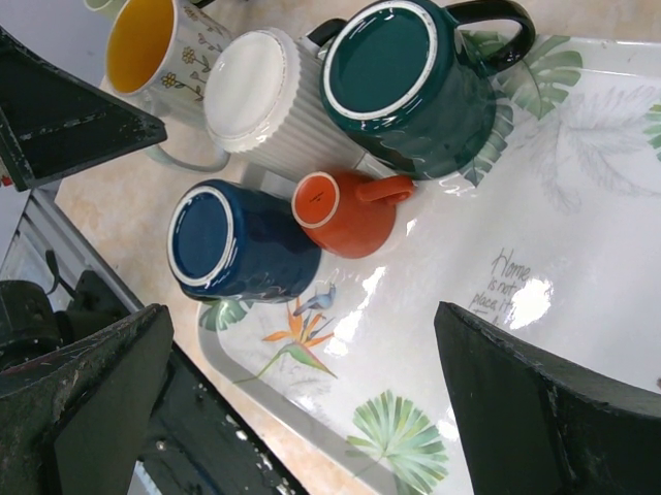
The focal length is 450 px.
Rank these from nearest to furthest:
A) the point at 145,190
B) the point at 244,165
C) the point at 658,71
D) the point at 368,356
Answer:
the point at 658,71, the point at 368,356, the point at 244,165, the point at 145,190

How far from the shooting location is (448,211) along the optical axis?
30.2cm

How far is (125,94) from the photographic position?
0.327 meters

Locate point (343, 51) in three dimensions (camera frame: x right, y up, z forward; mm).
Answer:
(7, 114, 260)

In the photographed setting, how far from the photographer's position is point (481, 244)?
11.32 inches

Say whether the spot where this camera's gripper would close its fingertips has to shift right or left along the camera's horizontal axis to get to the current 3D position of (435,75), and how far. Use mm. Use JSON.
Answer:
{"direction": "right", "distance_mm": 62}

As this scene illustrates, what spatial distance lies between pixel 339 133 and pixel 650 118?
0.590ft

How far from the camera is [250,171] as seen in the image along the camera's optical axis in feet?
1.292

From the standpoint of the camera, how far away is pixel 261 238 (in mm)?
298

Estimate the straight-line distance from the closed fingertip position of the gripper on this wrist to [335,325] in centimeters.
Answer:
19.3

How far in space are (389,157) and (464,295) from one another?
0.100m

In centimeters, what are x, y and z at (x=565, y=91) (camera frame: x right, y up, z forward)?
(14.2, 9.5, 27.4)

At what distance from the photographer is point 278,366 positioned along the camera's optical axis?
0.362 metres

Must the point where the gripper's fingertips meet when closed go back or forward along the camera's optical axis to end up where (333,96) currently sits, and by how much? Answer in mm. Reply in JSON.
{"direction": "forward", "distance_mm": 110}

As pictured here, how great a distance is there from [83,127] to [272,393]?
0.782ft

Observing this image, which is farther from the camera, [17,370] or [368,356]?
[368,356]

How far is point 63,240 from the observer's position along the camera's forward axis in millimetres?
568

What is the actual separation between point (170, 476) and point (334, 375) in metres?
0.208

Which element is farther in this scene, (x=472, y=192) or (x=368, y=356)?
(x=368, y=356)

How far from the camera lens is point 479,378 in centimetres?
11.3

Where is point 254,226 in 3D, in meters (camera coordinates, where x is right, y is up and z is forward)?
(-0.050, 0.014, 0.295)

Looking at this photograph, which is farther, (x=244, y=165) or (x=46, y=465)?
(x=244, y=165)

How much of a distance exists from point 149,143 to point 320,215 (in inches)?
4.40

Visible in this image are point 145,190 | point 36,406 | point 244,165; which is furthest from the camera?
point 145,190

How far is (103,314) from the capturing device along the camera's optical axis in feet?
1.520

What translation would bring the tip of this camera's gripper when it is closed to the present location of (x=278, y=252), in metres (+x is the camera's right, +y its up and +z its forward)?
(-0.027, 0.018, 0.164)

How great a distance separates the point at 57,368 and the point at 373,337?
0.252 meters
